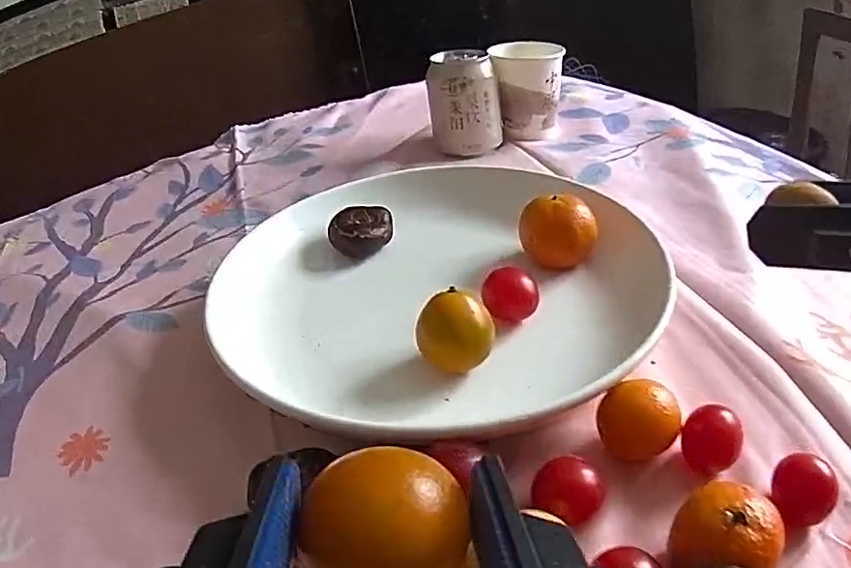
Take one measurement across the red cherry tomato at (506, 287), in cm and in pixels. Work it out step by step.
True span ≈ 3.1 cm
Endpoints: (494, 269), (526, 318)
Apparent span = √((526 - 494)² + (318 - 269)²) = 59 px
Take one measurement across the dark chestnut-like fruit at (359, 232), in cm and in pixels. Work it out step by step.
True span ≈ 4.3 cm
Endpoints: (327, 232), (393, 232)
Apparent span = 393 - 327 = 66 px
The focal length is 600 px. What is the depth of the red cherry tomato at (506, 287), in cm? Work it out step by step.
Depth = focal length · true span / apparent span = 600 · 3.1 / 59 = 31.5 cm
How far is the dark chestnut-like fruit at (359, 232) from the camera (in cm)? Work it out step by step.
Depth = focal length · true span / apparent span = 600 · 4.3 / 66 = 39.1 cm
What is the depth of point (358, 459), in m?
0.12
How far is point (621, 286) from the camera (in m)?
0.32
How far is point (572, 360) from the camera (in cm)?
28.4
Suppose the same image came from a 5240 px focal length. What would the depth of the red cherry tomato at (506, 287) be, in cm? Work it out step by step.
Depth = focal length · true span / apparent span = 5240 · 3.1 / 59 = 275.3 cm
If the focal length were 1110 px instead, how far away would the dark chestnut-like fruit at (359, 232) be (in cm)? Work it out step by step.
Depth = focal length · true span / apparent span = 1110 · 4.3 / 66 = 72.3 cm
